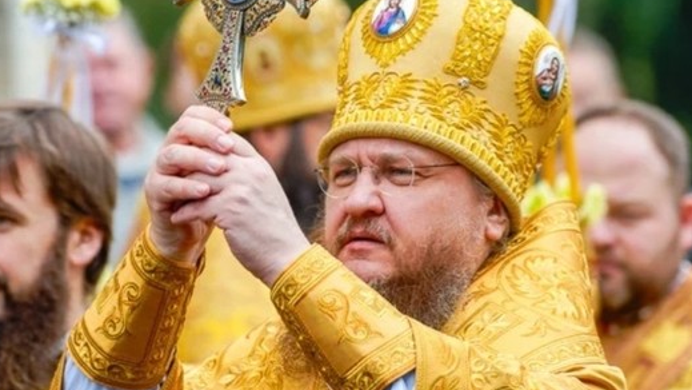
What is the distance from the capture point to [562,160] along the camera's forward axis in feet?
44.6

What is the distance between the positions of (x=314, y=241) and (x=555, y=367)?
130cm

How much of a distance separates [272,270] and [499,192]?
4.06 ft

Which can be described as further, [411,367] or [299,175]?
[299,175]

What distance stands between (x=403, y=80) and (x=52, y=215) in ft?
4.33

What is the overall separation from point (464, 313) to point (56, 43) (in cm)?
407

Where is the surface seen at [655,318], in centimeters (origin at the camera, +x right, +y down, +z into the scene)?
(95, 38, 1302)

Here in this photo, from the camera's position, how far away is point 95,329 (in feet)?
28.2

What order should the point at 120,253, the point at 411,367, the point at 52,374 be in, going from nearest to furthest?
the point at 411,367
the point at 52,374
the point at 120,253

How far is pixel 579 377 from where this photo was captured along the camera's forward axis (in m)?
8.63

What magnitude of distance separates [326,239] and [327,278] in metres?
1.02

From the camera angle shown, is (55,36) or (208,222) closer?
(208,222)

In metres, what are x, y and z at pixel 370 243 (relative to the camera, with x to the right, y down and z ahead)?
(0.05, 0.10, 9.02)

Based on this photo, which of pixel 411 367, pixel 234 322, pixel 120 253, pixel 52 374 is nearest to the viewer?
pixel 411 367

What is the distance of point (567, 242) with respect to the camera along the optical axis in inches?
363

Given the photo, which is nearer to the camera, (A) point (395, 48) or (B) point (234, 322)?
(A) point (395, 48)

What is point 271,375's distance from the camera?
906cm

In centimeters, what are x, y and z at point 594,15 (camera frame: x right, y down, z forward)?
(180, -130, 3080)

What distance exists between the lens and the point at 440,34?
9.36 m

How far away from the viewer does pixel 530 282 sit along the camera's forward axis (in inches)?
354

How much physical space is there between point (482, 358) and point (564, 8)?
3.91 metres

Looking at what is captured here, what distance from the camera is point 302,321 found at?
8.10 meters

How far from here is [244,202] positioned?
8112 millimetres
